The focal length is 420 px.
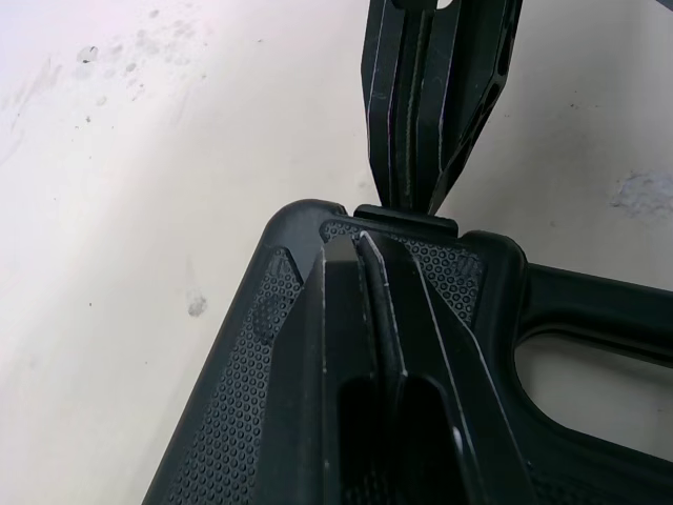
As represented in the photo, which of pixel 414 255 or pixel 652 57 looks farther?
pixel 652 57

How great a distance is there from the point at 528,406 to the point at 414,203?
5.6 cm

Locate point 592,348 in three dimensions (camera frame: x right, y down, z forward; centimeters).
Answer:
(7.3, 2.8, 11.6)

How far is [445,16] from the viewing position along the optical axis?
0.099 m

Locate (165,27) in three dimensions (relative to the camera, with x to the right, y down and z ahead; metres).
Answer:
(-0.123, -0.160, 0.294)

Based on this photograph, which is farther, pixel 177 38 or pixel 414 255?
pixel 177 38

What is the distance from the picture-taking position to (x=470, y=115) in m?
0.099

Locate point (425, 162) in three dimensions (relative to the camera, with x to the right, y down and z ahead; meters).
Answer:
(0.023, -0.023, 0.106)

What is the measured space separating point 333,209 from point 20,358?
0.174m

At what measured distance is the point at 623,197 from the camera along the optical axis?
0.473 ft

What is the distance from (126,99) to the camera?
0.266 m

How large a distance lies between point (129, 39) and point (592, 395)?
35.1 cm

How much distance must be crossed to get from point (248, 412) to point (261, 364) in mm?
11

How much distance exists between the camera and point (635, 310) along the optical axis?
3.69 inches

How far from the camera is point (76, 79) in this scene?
297mm

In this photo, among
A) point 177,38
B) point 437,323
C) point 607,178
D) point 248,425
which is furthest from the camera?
point 177,38

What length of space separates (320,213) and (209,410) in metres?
0.058

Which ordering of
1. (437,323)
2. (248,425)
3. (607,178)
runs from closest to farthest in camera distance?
(437,323) < (248,425) < (607,178)

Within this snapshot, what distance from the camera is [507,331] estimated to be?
93 millimetres

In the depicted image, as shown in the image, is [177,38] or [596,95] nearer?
[596,95]

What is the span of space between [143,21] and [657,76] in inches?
12.85

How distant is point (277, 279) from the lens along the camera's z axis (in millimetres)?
110

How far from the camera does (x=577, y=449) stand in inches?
3.14
